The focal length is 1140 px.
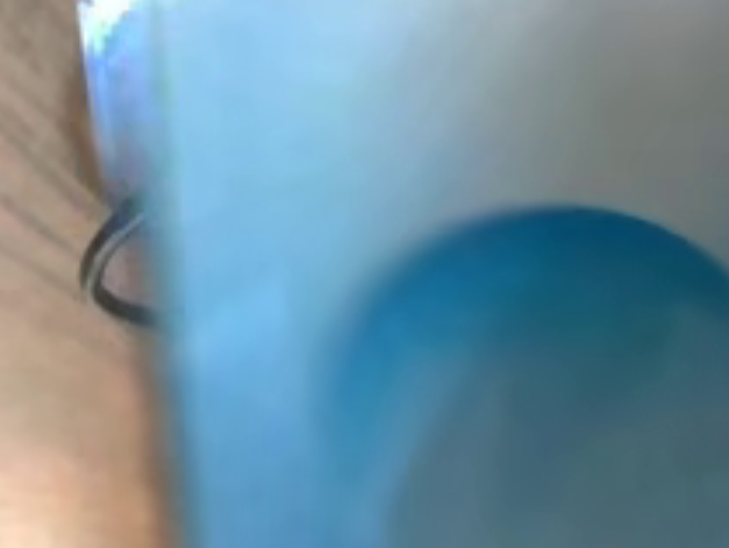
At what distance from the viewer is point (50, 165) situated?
223mm

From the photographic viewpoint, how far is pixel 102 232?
25.0cm

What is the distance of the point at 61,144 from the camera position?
0.719 feet

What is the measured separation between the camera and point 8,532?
405mm

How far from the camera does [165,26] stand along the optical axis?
7.51 inches

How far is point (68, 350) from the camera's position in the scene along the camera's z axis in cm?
29.3

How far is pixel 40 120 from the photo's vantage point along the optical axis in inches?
8.32
